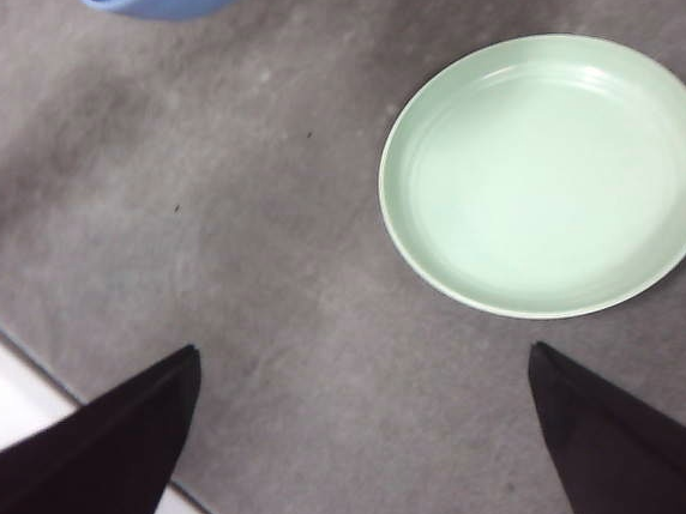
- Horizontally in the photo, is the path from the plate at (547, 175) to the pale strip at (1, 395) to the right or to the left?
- left
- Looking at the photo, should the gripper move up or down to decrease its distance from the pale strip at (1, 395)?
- down
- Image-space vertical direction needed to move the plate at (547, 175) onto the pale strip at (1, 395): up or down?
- down
